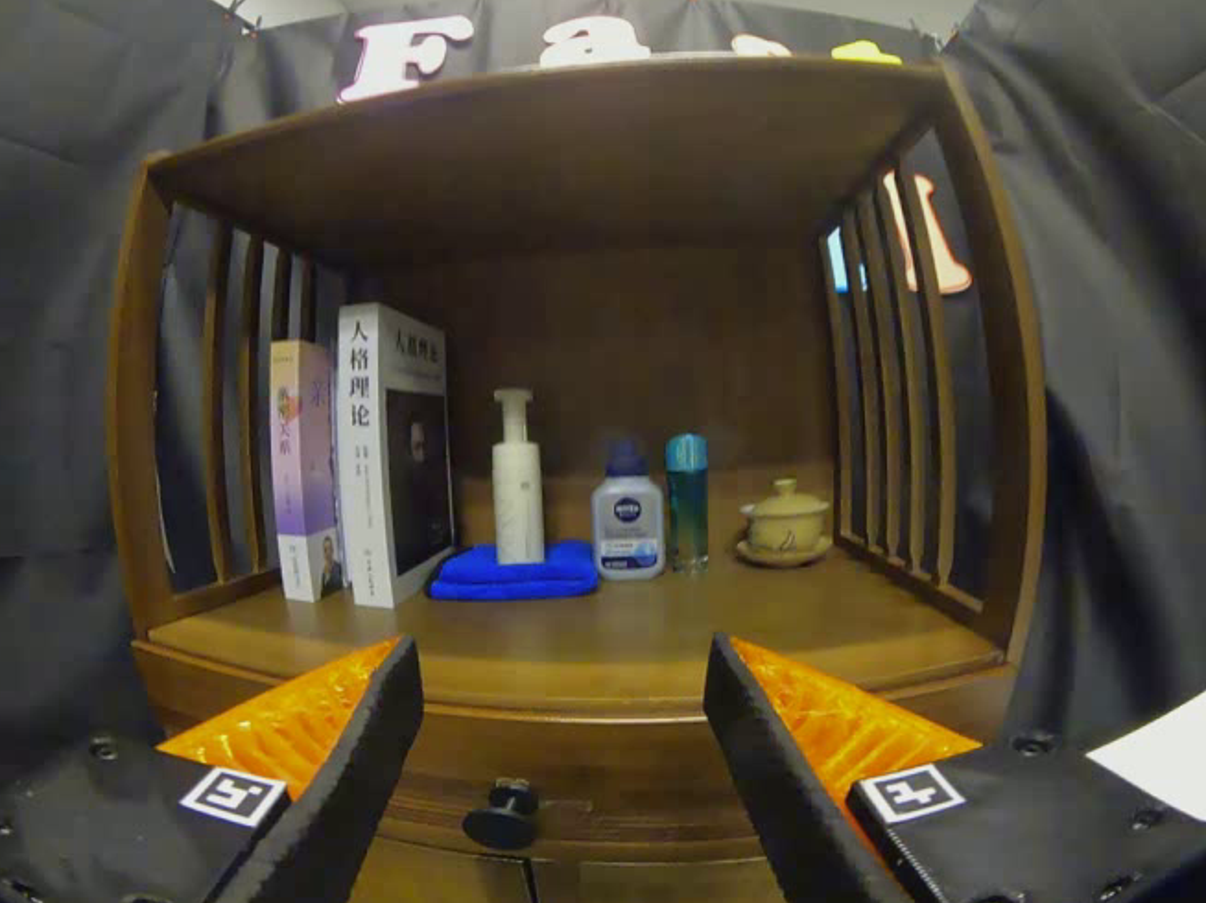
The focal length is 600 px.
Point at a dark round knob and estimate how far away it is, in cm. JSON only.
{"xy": [498, 826], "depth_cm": 22.3}
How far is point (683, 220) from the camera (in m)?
0.543
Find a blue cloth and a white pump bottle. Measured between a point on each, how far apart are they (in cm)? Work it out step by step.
Blue cloth: pixel (474, 577), depth ~ 46.4 cm
White pump bottle: pixel (515, 452), depth ~ 52.8 cm
Offset in the image plane ~ 11.5 cm
Depth offset = 52.8 - 46.4 = 6.4 cm
Total distance = sqrt(offset in the image plane**2 + depth offset**2) = sqrt(11.5**2 + 6.4**2) = 13.2 cm
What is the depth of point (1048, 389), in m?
0.822
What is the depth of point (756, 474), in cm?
59.8
